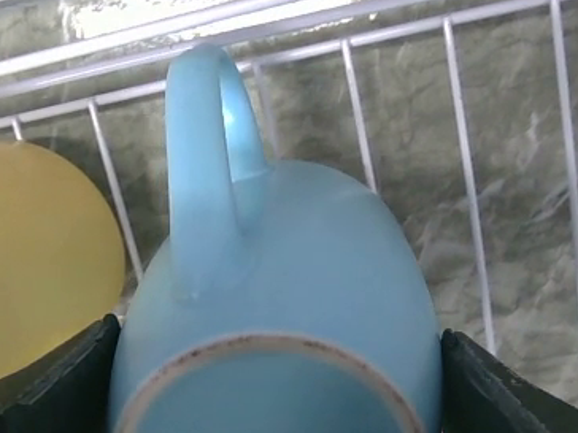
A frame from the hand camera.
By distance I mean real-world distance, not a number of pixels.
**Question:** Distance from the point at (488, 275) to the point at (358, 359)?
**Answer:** 13.6 centimeters

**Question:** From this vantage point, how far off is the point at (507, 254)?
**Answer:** 22.2 centimeters

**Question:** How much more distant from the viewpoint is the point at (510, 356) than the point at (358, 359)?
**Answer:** 12.7 centimeters

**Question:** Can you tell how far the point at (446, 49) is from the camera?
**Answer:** 20.9 centimeters

